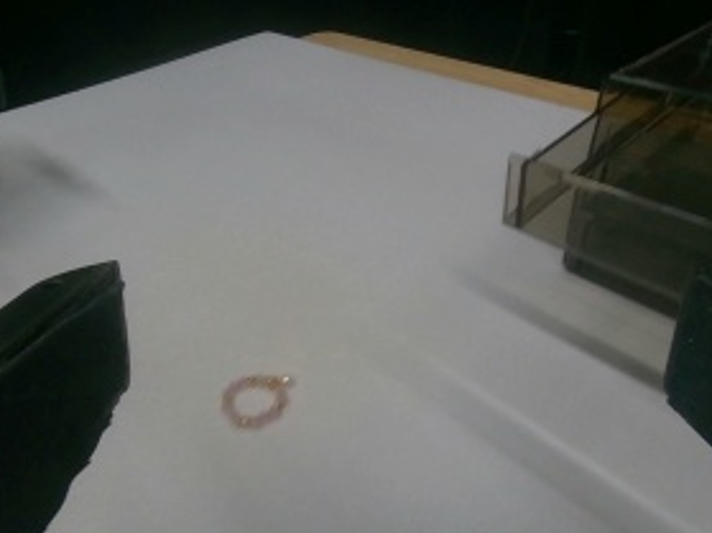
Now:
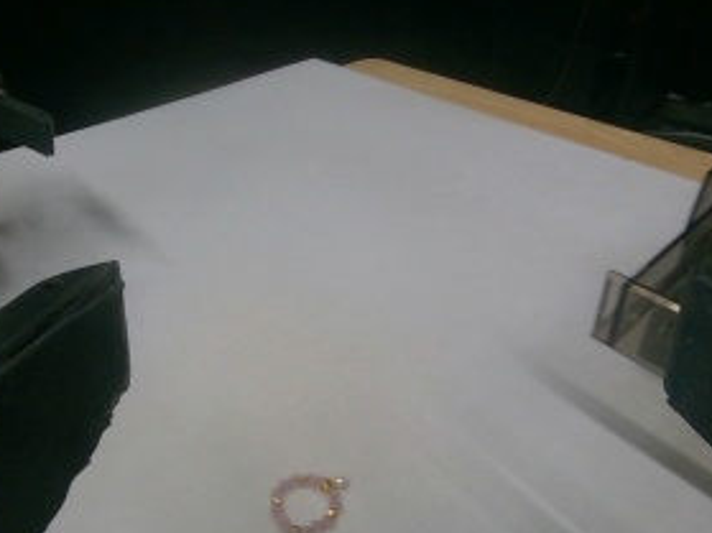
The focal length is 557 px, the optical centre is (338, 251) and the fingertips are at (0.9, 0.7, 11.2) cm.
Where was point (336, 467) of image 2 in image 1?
[283, 368]
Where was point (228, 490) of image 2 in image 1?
[181, 393]
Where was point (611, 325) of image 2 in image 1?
[516, 206]
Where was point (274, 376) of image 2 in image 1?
[224, 298]
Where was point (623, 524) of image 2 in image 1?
[543, 397]
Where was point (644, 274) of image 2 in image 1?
[543, 154]
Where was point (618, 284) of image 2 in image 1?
[518, 165]
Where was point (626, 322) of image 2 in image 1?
[529, 200]
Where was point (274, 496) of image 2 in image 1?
[224, 394]
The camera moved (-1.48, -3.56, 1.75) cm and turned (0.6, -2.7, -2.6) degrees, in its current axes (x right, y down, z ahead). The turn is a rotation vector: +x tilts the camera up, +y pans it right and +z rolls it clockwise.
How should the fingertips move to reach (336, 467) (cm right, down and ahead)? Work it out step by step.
Same point in image 1: (283, 368)
Lens distortion: small
Without the rotation = (283, 368) rotated by (-0.6, 2.7, 2.6) degrees = (304, 372)
Parallax in y = 372 - 467 = -95 px
Pixels from centre = 372 - 251 = 121 px
Depth = (focal length · move down - pixels from centre · move ahead) / parallax = (557 · (-3.56) - 121 · 1.75) / (-95) = (-1982.92 - 211.75) / (-95) = -2194.67 / (-95) = 23.1 cm
Right of the camera = (x - centre x) · depth / focal length = (336 - 338) · 23.1 / 557 = -0.1 cm
Down from the camera = (y - centre y) · depth / focal length = (467 - 251) · 23.1 / 557 = 9.0 cm
Offset = (right, down, depth) - fingertips = (-0.1, 9.0, 23.1) - (0.9, 0.7, 11.2) = (-1.0, 8.3, 11.9) cm
Would closing now pinch that exact spot? no
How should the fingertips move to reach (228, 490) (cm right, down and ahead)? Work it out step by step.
Same point in image 1: (181, 393)
Lens distortion: small
Without the rotation = (181, 393) rotated by (-0.6, 2.7, 2.6) degrees = (202, 391)
Parallax in y = 391 - 490 = -99 px
Pixels from centre = 391 - 251 = 140 px
Depth = (focal length · move down - pixels from centre · move ahead) / parallax = (557 · (-3.56) - 140 · 1.75) / (-99) = (-1982.92 - 245) / (-99) = -2227.92 / (-99) = 22.5 cm
Right of the camera = (x - centre x) · depth / focal length = (228 - 338) · 22.5 / 557 = -4.4 cm
Down from the camera = (y - centre y) · depth / focal length = (490 - 251) · 22.5 / 557 = 9.7 cm
Offset = (right, down, depth) - fingertips = (-4.4, 9.7, 22.5) - (0.9, 0.7, 11.2) = (-5.3, 9.0, 11.3) cm
Would closing now pinch that exact spot? no
